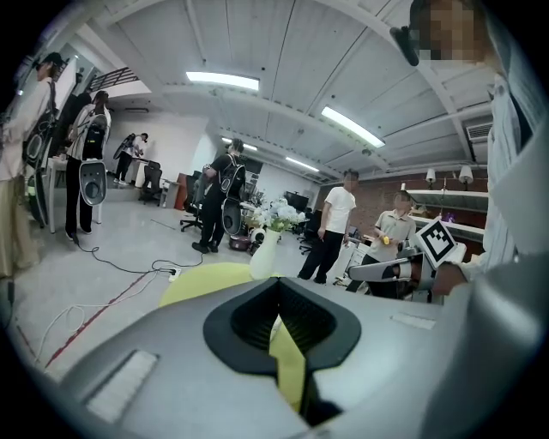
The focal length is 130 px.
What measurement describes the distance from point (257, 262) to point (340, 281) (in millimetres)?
1604

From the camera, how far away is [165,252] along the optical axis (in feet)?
3.089

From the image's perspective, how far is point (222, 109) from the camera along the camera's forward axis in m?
1.745

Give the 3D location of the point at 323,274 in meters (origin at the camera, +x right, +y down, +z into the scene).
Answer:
(0.554, 0.635, 1.352)

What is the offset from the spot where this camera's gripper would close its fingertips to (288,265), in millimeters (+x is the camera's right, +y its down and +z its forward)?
(177, 571, 1561)

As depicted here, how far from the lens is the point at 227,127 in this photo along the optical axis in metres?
2.364

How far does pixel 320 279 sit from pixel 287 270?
0.399 meters

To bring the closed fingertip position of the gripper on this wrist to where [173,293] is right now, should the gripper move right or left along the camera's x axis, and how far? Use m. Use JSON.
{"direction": "left", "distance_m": 0.243}

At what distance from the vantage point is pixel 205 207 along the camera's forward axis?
3.926 feet

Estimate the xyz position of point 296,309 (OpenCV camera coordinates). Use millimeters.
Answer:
(15, 63, 79)

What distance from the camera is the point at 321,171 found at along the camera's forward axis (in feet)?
10.101

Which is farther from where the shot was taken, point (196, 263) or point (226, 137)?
point (226, 137)

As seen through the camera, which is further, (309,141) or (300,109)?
(309,141)

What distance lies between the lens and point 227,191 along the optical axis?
46.24 inches

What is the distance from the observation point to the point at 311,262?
51.24 inches

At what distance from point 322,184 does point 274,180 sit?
132.8 centimetres

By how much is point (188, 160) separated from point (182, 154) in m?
0.178

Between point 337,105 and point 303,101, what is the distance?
0.420 meters

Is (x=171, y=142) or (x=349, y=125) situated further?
(x=171, y=142)

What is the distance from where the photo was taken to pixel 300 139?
221.1 centimetres

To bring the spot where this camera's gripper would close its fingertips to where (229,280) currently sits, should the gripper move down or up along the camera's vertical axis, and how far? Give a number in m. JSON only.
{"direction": "down", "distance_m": 0.129}

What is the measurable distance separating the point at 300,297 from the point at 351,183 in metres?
1.306

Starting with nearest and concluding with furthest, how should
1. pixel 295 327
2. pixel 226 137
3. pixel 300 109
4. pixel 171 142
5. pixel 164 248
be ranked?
pixel 295 327, pixel 164 248, pixel 300 109, pixel 171 142, pixel 226 137

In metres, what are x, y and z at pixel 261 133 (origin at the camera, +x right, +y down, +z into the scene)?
(-0.274, -1.737, 2.359)

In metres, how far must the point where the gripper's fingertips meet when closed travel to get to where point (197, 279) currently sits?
0.316

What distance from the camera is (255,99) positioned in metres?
1.381

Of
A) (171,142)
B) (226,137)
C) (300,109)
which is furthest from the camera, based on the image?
(226,137)
